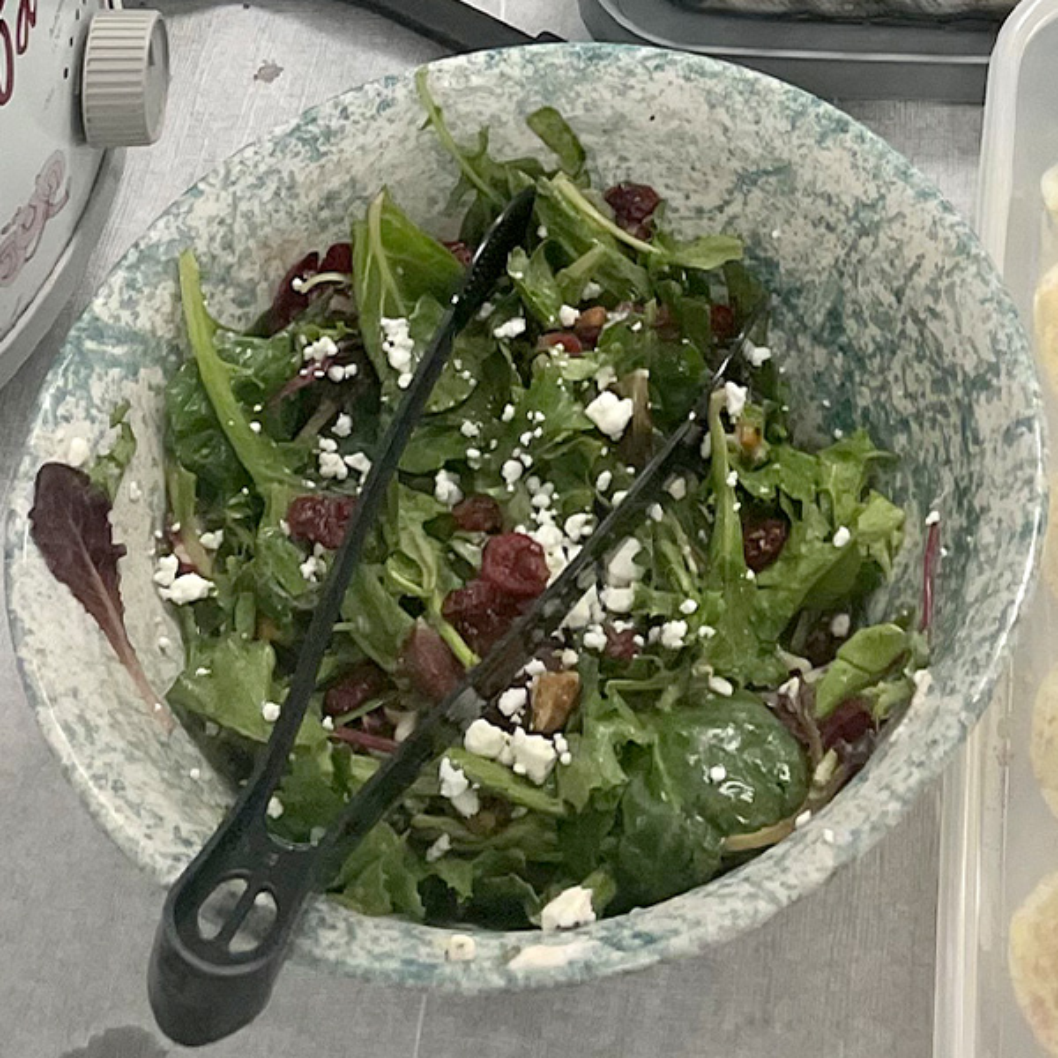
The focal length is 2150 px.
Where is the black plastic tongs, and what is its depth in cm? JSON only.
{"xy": [290, 873], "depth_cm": 51.5}
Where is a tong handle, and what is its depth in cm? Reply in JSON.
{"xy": [226, 937], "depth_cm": 49.6}
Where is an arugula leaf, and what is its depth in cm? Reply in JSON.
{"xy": [230, 406], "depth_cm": 61.4}
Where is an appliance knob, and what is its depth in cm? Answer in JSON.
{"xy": [124, 78], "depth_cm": 68.7}
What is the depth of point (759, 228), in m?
0.648
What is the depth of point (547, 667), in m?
0.587
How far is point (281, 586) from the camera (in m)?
0.598
